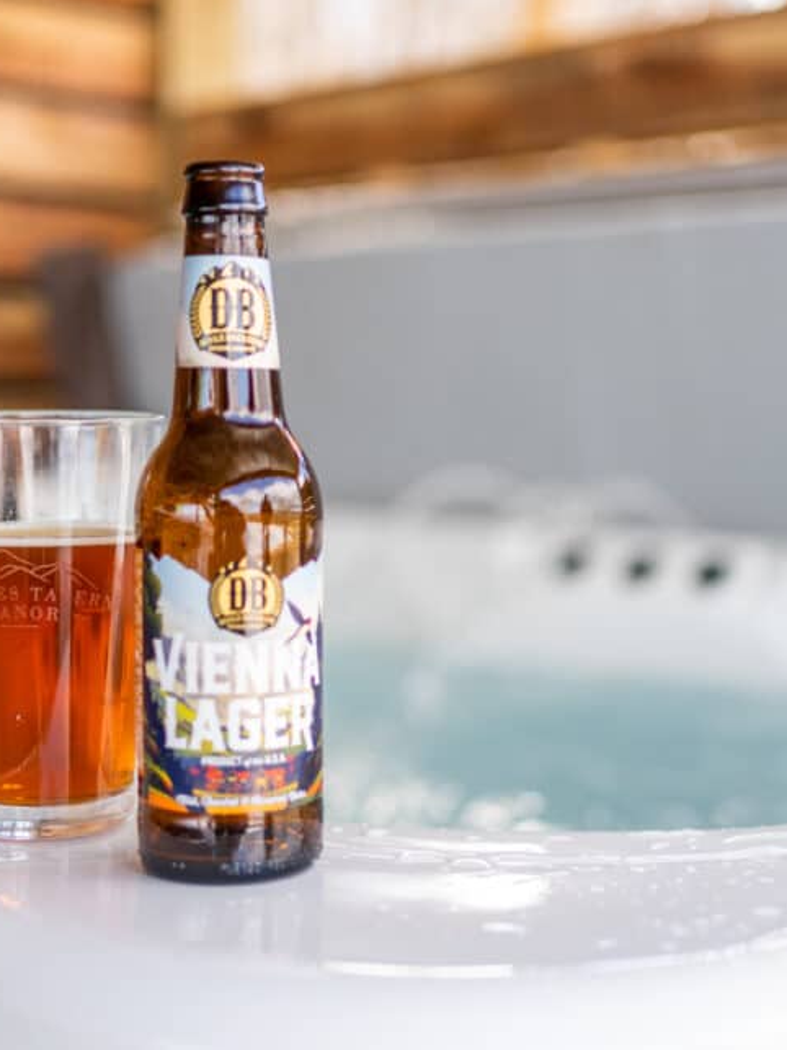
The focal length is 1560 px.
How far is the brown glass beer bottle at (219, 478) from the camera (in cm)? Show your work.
Endpoints: (233, 160), (228, 882)
Physical span ~ 28.9 cm
Span in pixels = sqrt((233 - 228)**2 + (882 - 160)**2) = 722 px
Distance from the camera = focal length * physical span / span in pixels = 1560 * 28.9 / 722 = 62.4 cm
